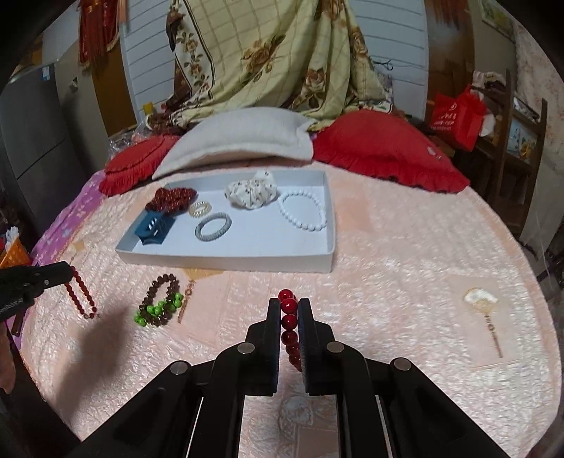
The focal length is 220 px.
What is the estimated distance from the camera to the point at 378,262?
10.11 inches

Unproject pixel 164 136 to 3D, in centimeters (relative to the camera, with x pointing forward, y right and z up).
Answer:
(58.9, -40.8, 39.2)

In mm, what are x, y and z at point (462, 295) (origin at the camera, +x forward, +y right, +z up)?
(203, 228, -57)

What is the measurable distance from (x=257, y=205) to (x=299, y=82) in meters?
0.79

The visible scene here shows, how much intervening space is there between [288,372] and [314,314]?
6.7cm

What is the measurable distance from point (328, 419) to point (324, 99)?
3.558 feet

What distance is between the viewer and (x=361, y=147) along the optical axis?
42.5cm

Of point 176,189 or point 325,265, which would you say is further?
point 176,189

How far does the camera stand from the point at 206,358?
192 millimetres

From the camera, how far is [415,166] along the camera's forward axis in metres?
0.37

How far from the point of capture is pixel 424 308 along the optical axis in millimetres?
203

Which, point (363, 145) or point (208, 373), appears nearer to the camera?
point (208, 373)

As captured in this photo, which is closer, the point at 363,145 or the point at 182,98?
the point at 363,145

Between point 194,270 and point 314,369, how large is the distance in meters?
0.25

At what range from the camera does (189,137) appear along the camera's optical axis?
482 millimetres

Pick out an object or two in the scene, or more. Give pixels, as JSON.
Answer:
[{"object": "red bracelet", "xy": [290, 328]}]

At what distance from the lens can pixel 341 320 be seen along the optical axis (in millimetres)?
211

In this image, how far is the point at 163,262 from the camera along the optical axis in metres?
0.28
